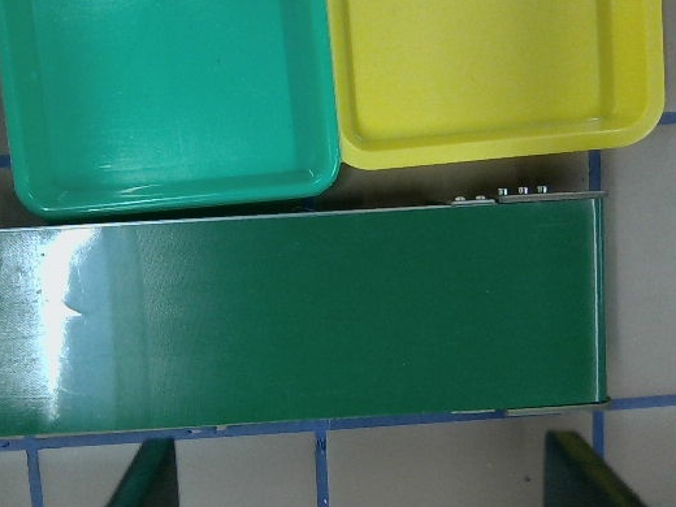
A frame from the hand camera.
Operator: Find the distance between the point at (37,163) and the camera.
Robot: ~46.4 cm
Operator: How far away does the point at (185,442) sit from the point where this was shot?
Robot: ~51.4 cm
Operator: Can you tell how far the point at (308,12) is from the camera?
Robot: ~45.3 cm
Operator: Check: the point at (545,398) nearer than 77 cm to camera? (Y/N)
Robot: Y
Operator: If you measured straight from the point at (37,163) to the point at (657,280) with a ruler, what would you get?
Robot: ~51.9 cm
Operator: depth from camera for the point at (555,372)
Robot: ~45.4 cm
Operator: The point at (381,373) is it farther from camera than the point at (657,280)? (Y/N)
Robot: N
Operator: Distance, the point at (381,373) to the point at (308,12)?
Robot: ~27.9 cm
